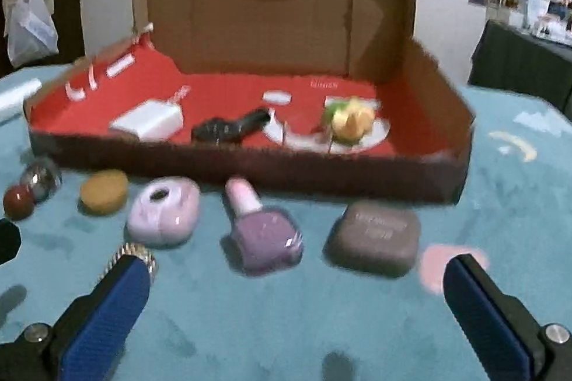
Can the hand, opened 50 mm, get around the purple nail polish? Reply YES or NO.
YES

Work out how far the cardboard box is from the camera's viewpoint. Give it in mm.
432

